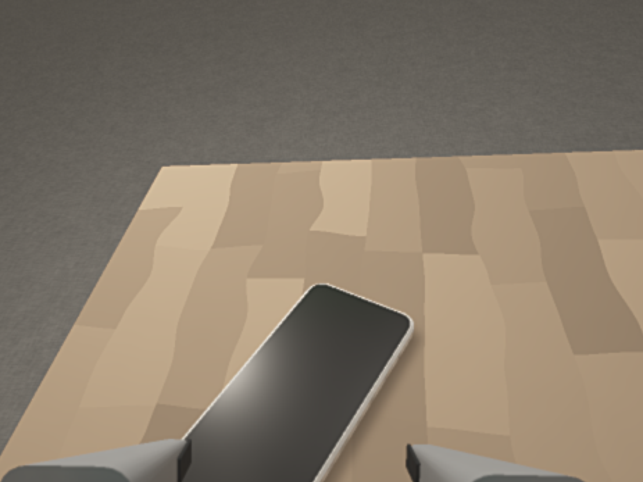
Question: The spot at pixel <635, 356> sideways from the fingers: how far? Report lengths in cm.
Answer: 17.5 centimetres right

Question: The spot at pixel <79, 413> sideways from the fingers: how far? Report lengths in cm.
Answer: 12.2 centimetres left

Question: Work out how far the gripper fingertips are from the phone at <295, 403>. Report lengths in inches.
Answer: 3.2 inches

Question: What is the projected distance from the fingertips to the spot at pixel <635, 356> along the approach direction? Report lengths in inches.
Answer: 3.5 inches

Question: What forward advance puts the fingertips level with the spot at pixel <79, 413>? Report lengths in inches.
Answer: 3.9 inches

